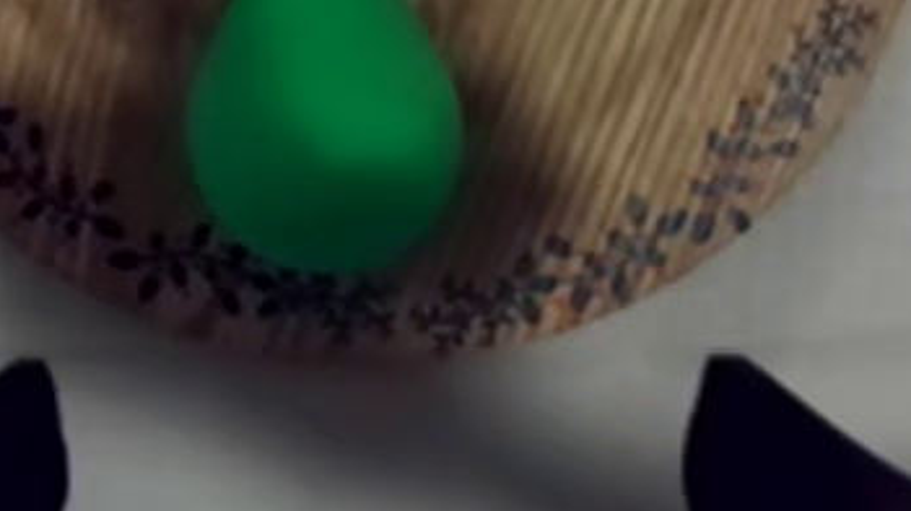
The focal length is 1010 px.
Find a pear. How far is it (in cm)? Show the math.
Location: (323, 110)
Edge pixels: (215, 41), (462, 136)
Span in pixels = √((462 - 215)² + (136 - 41)²) = 265 px
Actual span ≈ 5.7 cm
Distance from the camera = focal length · actual span / span in pixels = 1010 · 5.7 / 265 = 21.7 cm
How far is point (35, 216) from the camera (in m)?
0.255
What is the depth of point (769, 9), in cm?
24.5
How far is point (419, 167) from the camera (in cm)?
21.1
